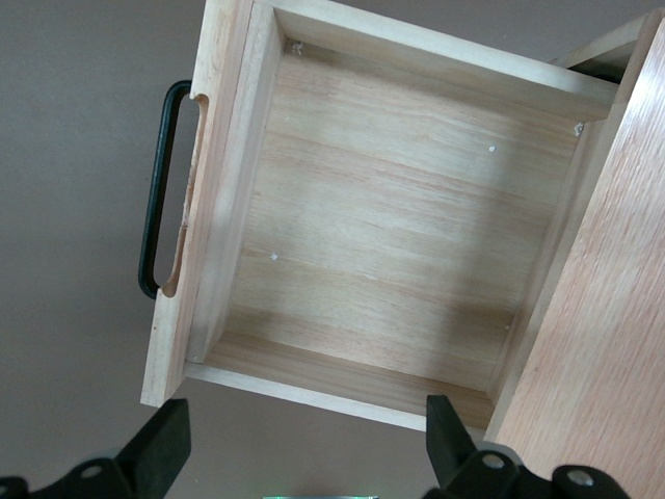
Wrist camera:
(1) What depth does the camera see the spot at (444, 435) at? Reply in plain English.
Solution: It's roughly 4.8 inches from the lens.
(2) Would the spot at (324, 227) be more than 30 inches from the camera in this shot? (Y/N)
Solution: N
(3) Let me know how far beyond the spot at (594, 323) the spot at (599, 113) sits along the viewing direction. Reply in plain English.
Solution: Close to 1.8 inches.
